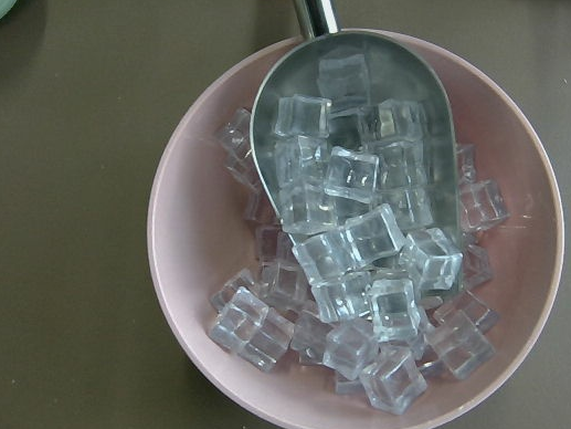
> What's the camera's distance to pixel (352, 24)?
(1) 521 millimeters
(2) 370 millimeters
2
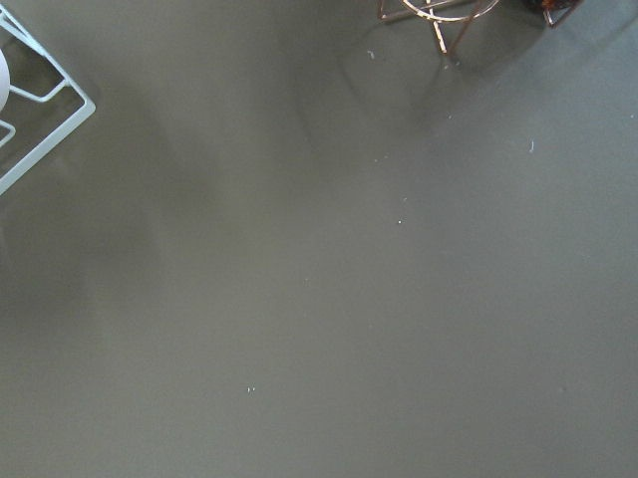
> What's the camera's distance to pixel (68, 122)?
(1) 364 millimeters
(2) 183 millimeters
1
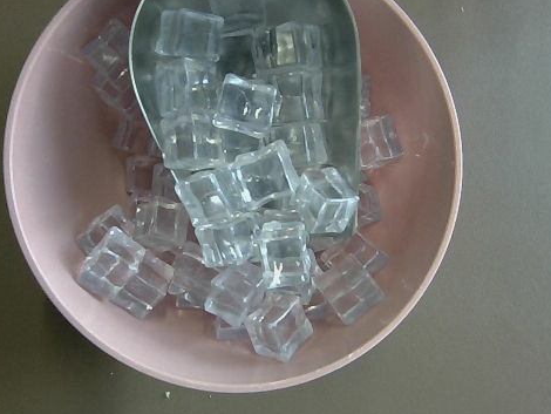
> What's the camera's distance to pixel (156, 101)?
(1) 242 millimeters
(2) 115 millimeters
1
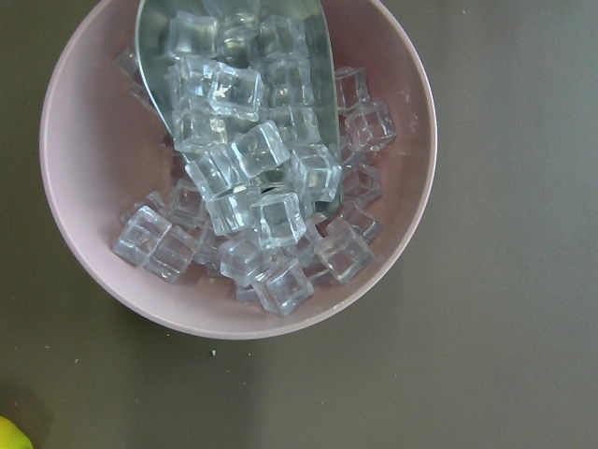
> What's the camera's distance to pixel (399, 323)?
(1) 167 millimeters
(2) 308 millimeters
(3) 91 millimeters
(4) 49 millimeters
2
